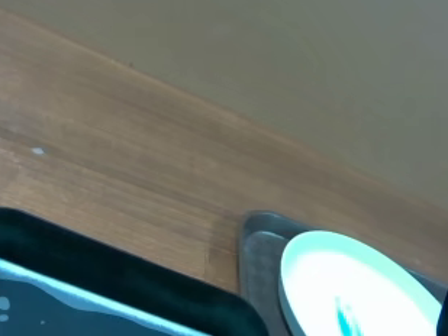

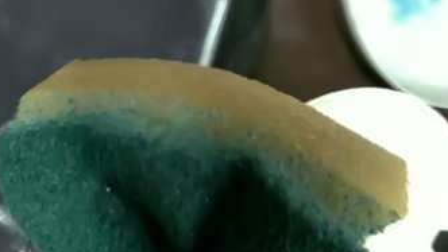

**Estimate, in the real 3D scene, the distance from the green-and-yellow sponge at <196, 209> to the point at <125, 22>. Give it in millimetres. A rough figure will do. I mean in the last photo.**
157mm

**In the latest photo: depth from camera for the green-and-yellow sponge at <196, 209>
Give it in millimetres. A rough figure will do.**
80mm

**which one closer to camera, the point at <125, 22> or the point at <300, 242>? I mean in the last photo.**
the point at <300, 242>

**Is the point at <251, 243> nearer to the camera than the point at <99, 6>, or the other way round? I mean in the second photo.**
the point at <251, 243>

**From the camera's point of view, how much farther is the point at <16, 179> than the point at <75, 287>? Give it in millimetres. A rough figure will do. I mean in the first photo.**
60mm

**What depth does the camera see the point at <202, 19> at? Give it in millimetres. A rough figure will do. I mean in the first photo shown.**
564mm

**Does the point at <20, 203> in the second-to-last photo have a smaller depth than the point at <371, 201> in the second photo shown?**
no

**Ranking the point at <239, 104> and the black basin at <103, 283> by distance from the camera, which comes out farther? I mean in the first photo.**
the point at <239, 104>

